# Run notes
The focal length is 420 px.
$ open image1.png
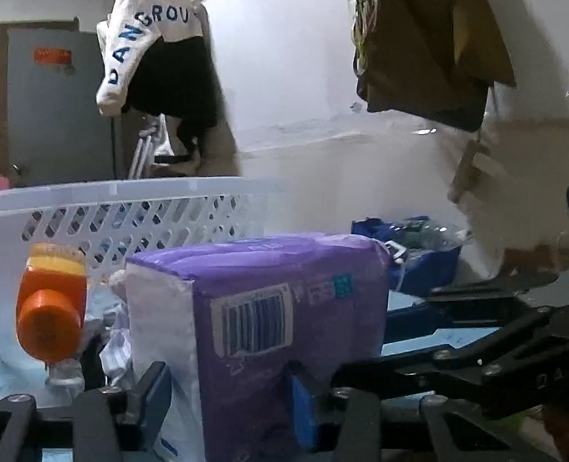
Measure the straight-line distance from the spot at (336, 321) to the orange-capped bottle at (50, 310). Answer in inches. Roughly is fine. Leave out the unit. 5
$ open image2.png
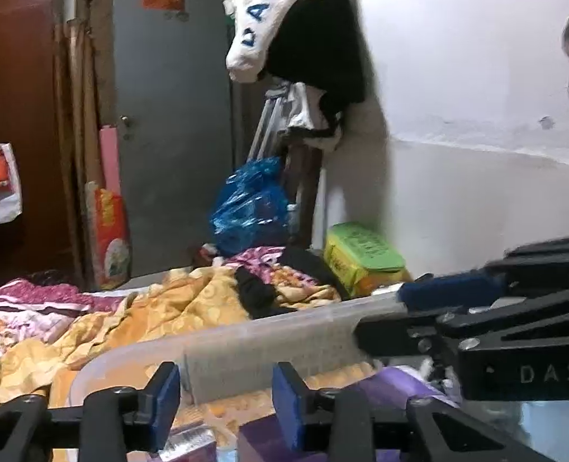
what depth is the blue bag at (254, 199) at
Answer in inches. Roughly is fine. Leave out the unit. 62
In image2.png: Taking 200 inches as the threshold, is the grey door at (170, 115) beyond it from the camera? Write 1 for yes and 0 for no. 0
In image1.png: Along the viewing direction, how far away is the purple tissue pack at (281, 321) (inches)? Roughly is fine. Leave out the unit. 6
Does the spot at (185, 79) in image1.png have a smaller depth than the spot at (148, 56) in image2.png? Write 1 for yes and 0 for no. 1
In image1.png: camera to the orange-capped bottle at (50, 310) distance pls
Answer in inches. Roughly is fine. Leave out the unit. 7
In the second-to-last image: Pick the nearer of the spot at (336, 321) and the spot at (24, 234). spot at (336, 321)
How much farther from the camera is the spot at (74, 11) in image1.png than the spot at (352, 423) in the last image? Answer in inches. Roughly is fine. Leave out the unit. 97
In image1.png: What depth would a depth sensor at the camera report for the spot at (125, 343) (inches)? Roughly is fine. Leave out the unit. 7
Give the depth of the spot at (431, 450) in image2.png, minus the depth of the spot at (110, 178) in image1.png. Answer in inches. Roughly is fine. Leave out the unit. -104
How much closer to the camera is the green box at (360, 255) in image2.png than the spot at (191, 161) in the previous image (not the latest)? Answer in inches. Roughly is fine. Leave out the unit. 16
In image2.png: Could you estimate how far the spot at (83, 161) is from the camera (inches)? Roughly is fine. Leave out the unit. 88
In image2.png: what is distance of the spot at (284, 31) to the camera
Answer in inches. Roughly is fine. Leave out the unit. 45
